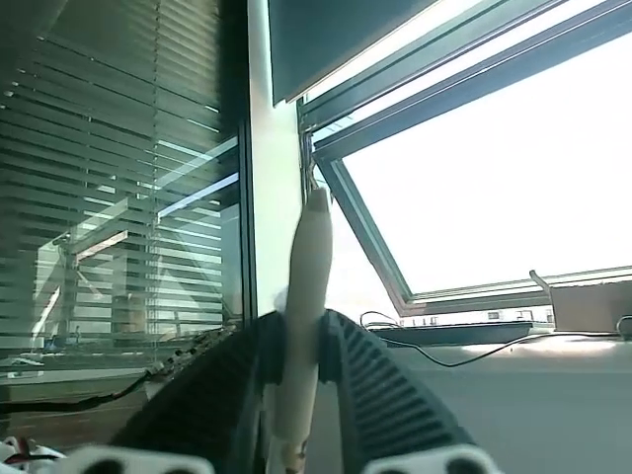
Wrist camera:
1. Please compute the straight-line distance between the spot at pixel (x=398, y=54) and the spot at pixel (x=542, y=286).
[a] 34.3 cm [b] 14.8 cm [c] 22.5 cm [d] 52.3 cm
[d]
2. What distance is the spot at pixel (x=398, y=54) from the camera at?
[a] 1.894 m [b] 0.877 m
[b]
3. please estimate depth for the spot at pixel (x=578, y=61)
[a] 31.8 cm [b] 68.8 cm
[b]
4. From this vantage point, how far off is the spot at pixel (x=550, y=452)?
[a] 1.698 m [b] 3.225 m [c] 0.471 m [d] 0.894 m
[c]
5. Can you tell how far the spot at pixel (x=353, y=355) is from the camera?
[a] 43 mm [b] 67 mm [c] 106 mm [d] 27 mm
[c]
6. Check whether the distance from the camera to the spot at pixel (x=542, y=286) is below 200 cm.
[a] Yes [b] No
[a]
